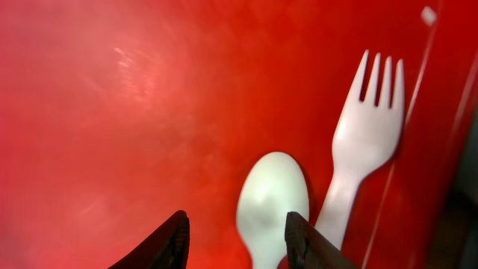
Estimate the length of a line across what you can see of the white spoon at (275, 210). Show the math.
Real span: about 3.4 cm
Endpoints: (237, 210), (308, 210)
Span in the image = 308 - 237 = 71 px
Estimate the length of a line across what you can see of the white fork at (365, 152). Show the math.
Real span: about 2.5 cm
Endpoints: (332, 141), (387, 160)
Span in the image = sqrt((387 - 332)^2 + (160 - 141)^2) = 58 px
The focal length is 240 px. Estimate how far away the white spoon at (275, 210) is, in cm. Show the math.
Distance = focal length * real span / span in the image = 240 * 3.4 / 71 = 11.5 cm
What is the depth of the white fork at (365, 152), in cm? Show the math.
Distance = focal length * real span / span in the image = 240 * 2.5 / 58 = 10.3 cm
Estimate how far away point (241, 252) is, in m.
0.126
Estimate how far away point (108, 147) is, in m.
0.131
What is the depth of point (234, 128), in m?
0.121
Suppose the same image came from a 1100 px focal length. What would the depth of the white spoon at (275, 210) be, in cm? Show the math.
Distance = focal length * real span / span in the image = 1100 * 3.4 / 71 = 52.7 cm
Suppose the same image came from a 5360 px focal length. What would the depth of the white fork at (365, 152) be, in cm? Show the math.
Distance = focal length * real span / span in the image = 5360 * 2.5 / 58 = 231.0 cm
